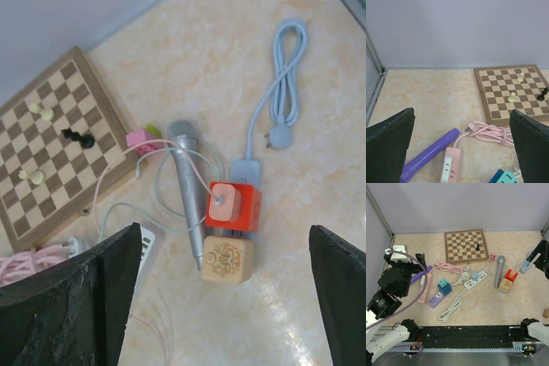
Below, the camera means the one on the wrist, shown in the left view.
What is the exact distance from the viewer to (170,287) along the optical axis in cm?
52.7

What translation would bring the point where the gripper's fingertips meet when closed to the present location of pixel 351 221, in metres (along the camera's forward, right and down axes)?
(0.287, 0.219, 0.033)

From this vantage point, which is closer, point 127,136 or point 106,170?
point 127,136

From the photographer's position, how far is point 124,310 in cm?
12.8

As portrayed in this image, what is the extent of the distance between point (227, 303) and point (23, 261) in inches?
14.51

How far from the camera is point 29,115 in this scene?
2.227ft

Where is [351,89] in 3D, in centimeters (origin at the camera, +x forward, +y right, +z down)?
(46.7, 25.5, -14.2)

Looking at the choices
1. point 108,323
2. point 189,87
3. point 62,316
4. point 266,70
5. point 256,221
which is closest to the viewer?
point 62,316

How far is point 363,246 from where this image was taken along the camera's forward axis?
42.3 centimetres

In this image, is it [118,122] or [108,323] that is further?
[118,122]

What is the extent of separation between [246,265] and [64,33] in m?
0.545

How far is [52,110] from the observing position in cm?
65.6

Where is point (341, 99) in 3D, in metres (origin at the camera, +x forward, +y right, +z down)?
(0.470, 0.239, -0.127)

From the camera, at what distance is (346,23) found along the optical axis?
1.601ft

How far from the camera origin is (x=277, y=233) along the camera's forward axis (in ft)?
1.556

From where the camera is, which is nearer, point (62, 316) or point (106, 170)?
point (62, 316)

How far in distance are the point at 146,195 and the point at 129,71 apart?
239mm

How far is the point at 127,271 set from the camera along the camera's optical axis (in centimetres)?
13.1

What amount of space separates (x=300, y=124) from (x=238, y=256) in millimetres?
229

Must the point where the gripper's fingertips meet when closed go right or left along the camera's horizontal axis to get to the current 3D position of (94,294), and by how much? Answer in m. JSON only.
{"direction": "left", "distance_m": 0.044}

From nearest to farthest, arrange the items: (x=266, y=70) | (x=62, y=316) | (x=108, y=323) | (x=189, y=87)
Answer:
(x=62, y=316) < (x=108, y=323) < (x=266, y=70) < (x=189, y=87)

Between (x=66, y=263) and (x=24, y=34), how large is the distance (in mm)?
650

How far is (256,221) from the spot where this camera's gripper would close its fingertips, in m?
0.310

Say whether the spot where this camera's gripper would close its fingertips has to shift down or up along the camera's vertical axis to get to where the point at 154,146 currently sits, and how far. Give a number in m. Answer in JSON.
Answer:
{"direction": "up", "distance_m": 0.081}

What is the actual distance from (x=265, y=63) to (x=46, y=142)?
0.418m

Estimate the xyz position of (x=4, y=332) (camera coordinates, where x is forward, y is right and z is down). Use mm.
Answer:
(63, -31, 26)

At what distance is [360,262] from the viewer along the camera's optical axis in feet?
0.303
